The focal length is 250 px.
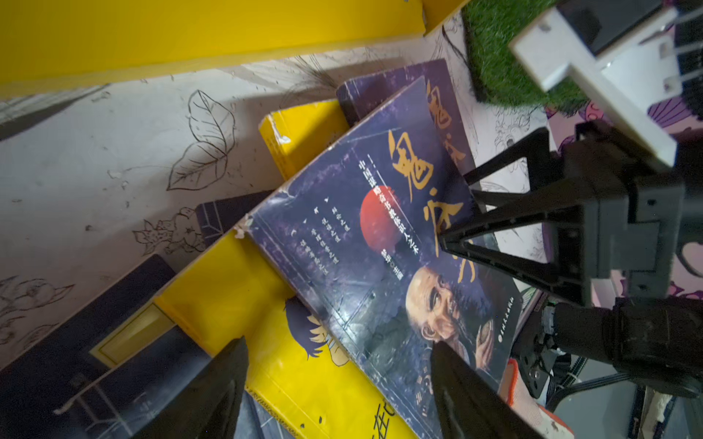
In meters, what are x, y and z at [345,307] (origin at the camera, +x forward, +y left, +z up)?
(0.132, -0.004, -0.047)

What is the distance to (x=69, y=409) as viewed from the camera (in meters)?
0.10

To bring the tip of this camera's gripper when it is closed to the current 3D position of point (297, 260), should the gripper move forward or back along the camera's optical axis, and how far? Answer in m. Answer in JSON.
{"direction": "forward", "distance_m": 0.028}

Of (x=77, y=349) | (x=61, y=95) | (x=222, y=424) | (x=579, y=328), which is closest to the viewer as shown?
(x=222, y=424)

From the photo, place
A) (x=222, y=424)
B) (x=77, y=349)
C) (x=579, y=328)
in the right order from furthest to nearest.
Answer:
1. (x=579, y=328)
2. (x=77, y=349)
3. (x=222, y=424)

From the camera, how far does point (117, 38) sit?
13.8 centimetres

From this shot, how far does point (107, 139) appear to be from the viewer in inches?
5.46

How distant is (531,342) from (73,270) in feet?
1.47

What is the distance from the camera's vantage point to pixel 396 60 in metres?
0.27

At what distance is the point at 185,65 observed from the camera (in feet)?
0.52

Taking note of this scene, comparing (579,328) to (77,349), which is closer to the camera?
(77,349)

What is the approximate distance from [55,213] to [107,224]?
21 mm

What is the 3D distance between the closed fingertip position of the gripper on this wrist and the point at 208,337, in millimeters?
60

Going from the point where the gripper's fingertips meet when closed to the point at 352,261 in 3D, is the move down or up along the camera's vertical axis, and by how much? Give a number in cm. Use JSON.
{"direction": "up", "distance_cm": 2.7}

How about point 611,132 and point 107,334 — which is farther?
point 611,132

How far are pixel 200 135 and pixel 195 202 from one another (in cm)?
4.2

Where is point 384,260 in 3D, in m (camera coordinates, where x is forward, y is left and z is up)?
(0.147, -0.028, -0.026)

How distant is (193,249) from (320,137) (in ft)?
0.34

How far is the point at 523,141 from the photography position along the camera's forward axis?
0.625 ft

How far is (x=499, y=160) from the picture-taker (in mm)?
202

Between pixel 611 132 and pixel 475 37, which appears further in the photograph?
pixel 475 37

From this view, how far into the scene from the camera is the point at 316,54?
216 mm

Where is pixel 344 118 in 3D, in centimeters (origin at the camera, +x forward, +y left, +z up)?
(17.8, -0.5, 6.4)

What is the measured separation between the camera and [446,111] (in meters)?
0.25

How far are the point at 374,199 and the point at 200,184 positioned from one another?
11.1cm

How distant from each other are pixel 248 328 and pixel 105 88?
0.15 meters

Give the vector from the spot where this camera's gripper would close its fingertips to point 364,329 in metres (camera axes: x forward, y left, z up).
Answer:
(0.042, -0.016, -0.008)
